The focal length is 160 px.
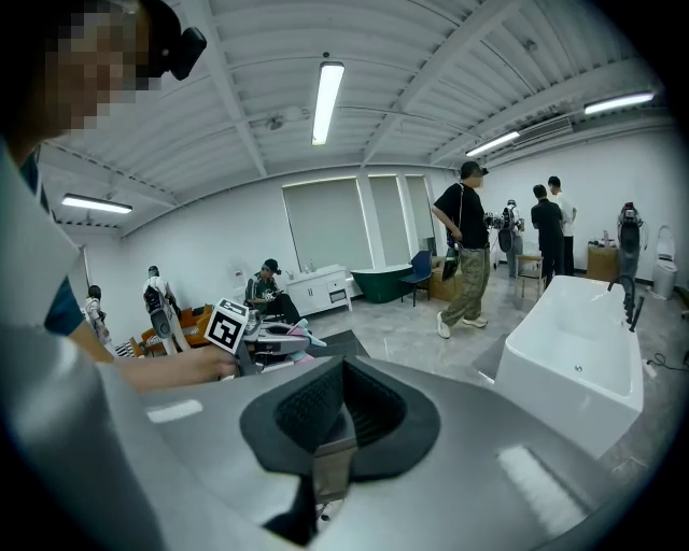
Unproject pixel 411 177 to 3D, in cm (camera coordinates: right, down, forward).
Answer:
(180.0, -260.5, 378.5)

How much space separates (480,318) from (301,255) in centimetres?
330.6

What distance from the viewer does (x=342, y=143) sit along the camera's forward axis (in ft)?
8.494

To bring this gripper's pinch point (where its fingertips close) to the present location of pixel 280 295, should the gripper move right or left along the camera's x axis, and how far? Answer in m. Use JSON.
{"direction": "left", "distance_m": 0.978}

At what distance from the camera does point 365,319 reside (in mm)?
2673

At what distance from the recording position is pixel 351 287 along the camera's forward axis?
3438mm

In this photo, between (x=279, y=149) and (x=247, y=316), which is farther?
(x=279, y=149)

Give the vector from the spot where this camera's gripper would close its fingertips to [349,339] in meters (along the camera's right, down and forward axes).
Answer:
(0.032, 0.262, 0.652)

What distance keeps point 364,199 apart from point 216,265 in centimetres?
353.2

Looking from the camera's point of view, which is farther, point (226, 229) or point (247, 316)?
point (226, 229)

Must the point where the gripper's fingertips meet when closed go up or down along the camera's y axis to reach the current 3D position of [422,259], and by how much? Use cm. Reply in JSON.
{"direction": "up", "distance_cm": 32.5}

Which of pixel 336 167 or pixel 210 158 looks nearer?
pixel 210 158

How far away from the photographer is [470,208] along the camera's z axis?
1.306 meters

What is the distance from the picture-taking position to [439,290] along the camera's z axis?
266.0 centimetres

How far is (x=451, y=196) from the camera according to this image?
4.414 ft

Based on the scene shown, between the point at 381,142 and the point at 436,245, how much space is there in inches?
122.86

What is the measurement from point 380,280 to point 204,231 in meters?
3.791

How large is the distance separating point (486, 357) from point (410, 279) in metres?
1.864

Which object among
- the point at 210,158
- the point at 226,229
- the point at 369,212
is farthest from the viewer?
the point at 369,212

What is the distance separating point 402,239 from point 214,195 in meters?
4.438

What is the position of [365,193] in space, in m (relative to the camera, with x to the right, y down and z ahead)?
(0.490, -1.874, 3.500)

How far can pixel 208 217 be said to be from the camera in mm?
2746

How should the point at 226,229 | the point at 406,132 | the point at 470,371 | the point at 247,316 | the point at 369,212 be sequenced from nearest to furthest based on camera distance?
the point at 247,316, the point at 470,371, the point at 406,132, the point at 226,229, the point at 369,212

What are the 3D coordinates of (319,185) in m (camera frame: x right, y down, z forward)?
(-0.548, -1.959, 3.303)

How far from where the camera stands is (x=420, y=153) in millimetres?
3281

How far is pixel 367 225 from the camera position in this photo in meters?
3.627

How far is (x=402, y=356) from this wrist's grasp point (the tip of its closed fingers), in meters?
1.825
